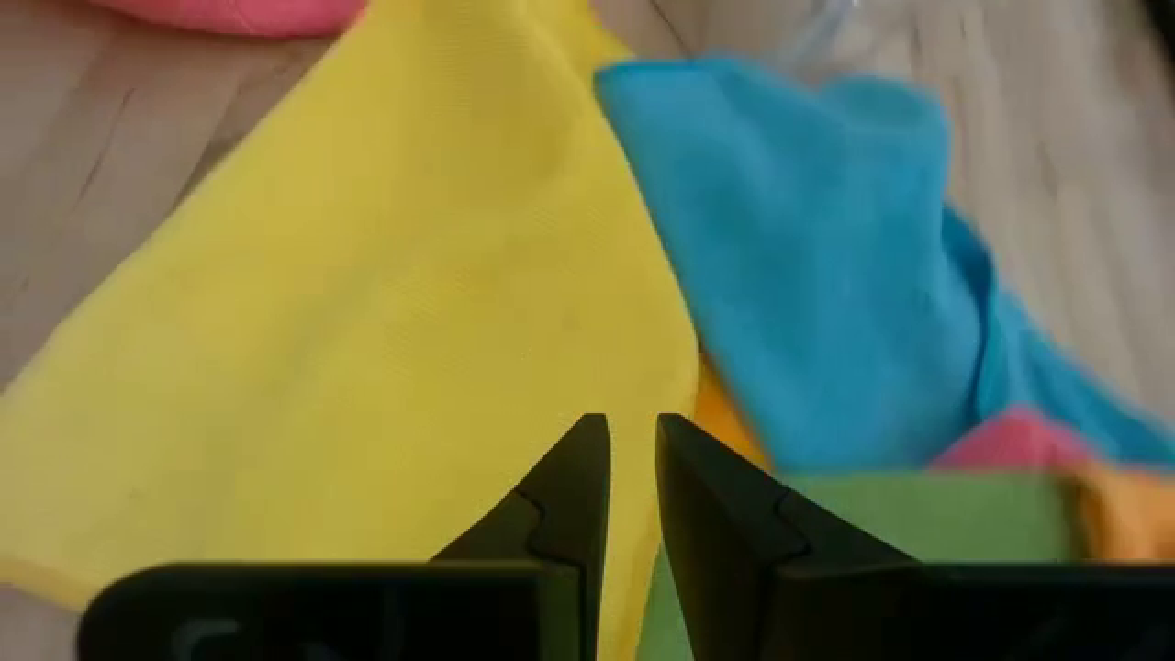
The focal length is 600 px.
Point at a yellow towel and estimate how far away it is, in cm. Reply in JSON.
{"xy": [397, 296], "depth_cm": 19.1}
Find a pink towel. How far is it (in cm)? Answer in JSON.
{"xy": [1018, 441], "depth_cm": 21.0}
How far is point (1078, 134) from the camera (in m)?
0.382
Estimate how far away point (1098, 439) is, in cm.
26.3
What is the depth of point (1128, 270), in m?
0.338
